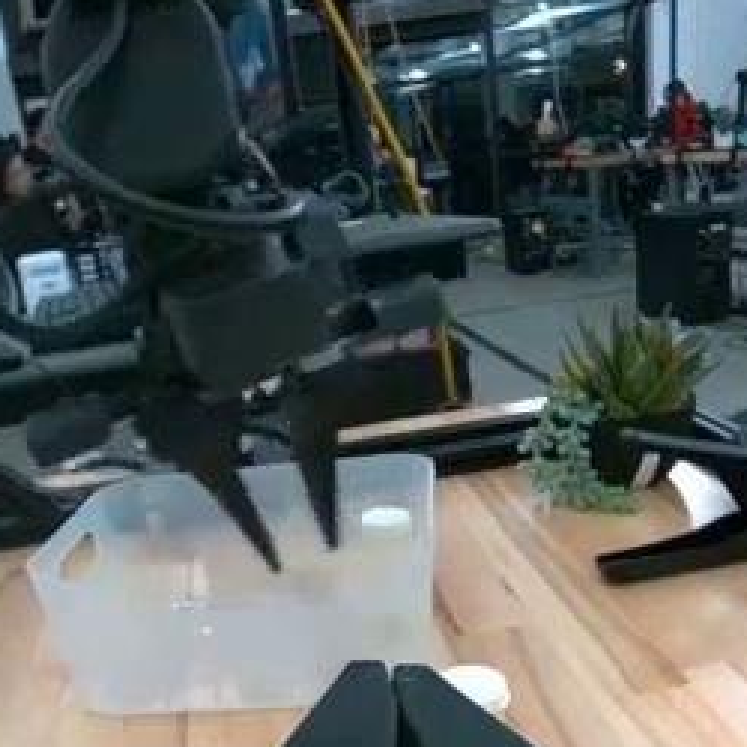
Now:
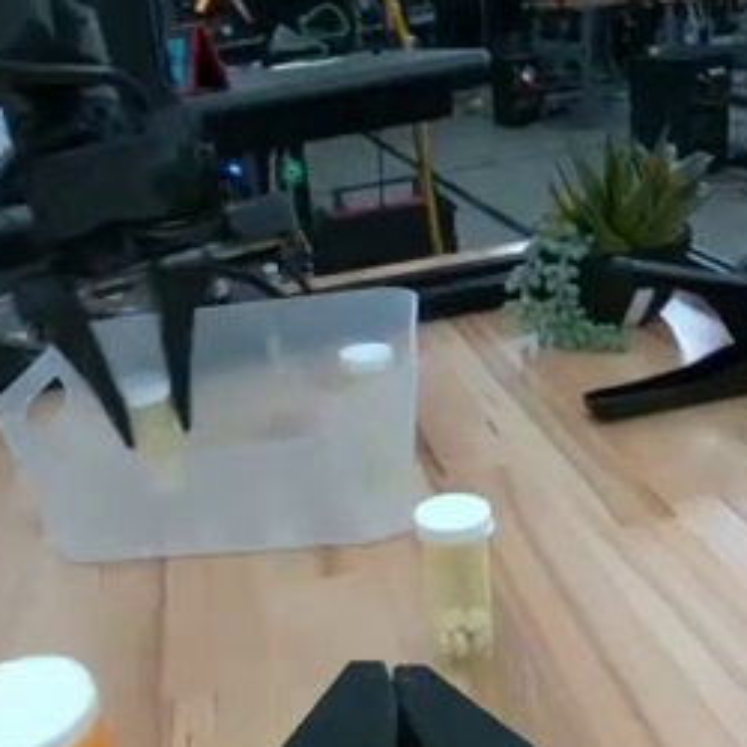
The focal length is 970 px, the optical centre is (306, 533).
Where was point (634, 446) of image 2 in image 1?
[645, 610]
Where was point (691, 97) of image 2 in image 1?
[694, 251]
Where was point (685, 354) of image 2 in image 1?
[693, 517]
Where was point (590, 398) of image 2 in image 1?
[601, 561]
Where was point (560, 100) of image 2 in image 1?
[569, 249]
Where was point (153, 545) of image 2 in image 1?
[177, 700]
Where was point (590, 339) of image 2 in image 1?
[600, 499]
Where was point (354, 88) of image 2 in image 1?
[376, 252]
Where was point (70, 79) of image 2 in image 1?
moved
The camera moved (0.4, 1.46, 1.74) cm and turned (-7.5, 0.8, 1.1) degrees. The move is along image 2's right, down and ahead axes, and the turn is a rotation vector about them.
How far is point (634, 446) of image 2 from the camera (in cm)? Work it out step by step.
In image 1: (645, 610)
Lens distortion: small
Without the rotation = (645, 610) rotated by (7.5, -0.8, -1.1) degrees = (630, 476)
Parallax in y = 476 - 446 = 30 px
Pixels from centre = 476 - 533 = -57 px
Depth = (focal length · move down - pixels from centre · move ahead) / parallax = (970 · 1.46 - (-57) · 1.74) / 30 = (1416.2 - (-99.18)) / 30 = 1515.38 / 30 = 50.5 cm
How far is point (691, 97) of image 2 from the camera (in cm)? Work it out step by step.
In image 1: (694, 251)
Lens distortion: small
Without the rotation = (694, 251) rotated by (7.5, -0.8, -1.1) degrees = (690, 101)
Parallax in y = 101 - 97 = 4 px, too small to triangulate
Depth ≈ 444.7 cm
